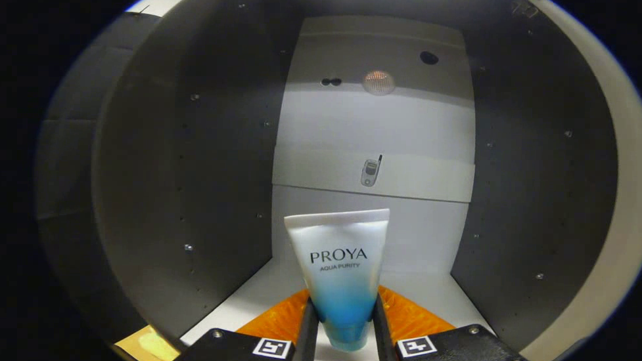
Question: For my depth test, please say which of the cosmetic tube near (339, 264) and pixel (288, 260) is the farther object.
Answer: I think pixel (288, 260).

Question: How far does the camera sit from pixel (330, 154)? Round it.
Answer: It's 36 centimeters away.

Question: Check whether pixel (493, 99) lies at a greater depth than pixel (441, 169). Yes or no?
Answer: no

